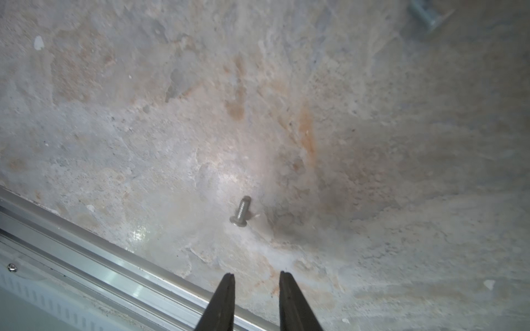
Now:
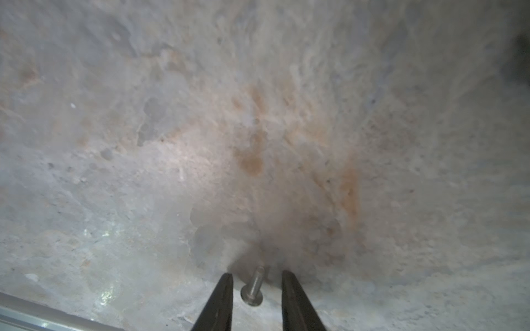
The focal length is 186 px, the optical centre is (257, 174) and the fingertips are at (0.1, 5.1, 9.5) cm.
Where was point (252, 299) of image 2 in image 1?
[240, 222]
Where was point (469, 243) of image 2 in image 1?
[410, 178]
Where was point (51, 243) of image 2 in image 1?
[105, 179]
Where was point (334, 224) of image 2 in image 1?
[298, 160]
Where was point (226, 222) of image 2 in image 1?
[220, 160]
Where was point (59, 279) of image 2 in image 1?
[107, 210]
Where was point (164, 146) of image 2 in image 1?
[181, 101]
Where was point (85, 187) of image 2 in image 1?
[131, 134]
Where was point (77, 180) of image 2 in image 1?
[127, 129]
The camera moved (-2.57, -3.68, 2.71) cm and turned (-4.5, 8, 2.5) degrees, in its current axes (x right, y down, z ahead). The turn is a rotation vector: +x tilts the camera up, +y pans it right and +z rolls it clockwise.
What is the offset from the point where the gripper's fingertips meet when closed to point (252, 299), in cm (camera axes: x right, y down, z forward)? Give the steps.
Same point in image 1: (240, 222)
Lens distortion: small
Without the rotation = (240, 222) rotated by (4.5, -8, -2.5) degrees = (216, 209)
Shift in y = 209 - 299 = -90 px
Pixels from centre = 209 - 174 = 35 px
Depth = (focal length · move down - pixels from centre · move ahead) / shift = (186 · (-3.68) - 35 · 2.71) / (-90) = (-684.48 - 94.85) / (-90) = -779.33 / (-90) = 8.7 cm
Right of the camera ≈ -0.2 cm
Down from the camera ≈ 5.4 cm
From the fingertips = (right, down, depth) - fingertips = (-0.2, 5.4, 8.7) - (0.1, 5.1, 9.5) = (-0.3, 0.3, -0.8) cm
Would the fingertips close on that exact spot? yes
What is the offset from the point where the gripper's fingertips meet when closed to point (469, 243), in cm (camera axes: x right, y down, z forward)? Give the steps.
Same point in image 1: (410, 178)
Lens distortion: small
Without the rotation = (410, 178) rotated by (4.5, -8, -2.5) degrees = (371, 158)
Shift in x = 371 - 469 = -98 px
Pixels from centre = 371 - 257 = 114 px
Depth = (focal length · move right - pixels from centre · move ahead) / shift = (186 · (-2.57) - 114 · 2.71) / (-98) = (-478.02 - 308.94) / (-98) = -786.96 / (-98) = 8.0 cm
Right of the camera ≈ 9.2 cm
Down from the camera ≈ 2.8 cm
From the fingertips = (right, down, depth) - fingertips = (9.2, 2.8, 8.0) - (0.1, 5.1, 9.5) = (9.1, -2.3, -1.5) cm
Would the fingertips close on that exact spot? no
